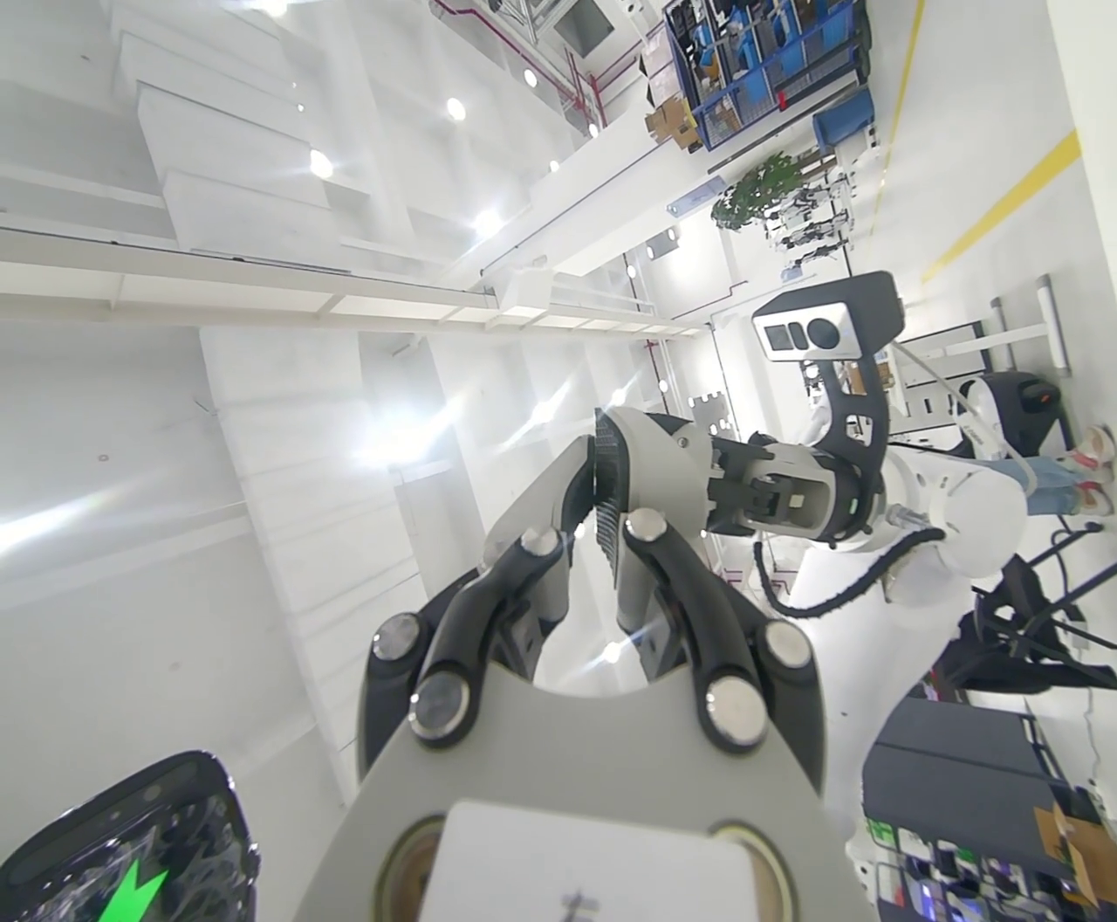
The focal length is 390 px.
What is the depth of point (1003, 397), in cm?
209.6
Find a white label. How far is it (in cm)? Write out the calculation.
Location: (502, 863)
Opposite edges: (435, 861), (750, 861)
Span in the image = 750 − 435 = 315 px
True span ≈ 3.8 cm
Depth = focal length × true span ÷ span in the image = 390 × 3.8 ÷ 315 = 4.7 cm
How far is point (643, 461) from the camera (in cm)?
10.4
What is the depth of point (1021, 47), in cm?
160.5
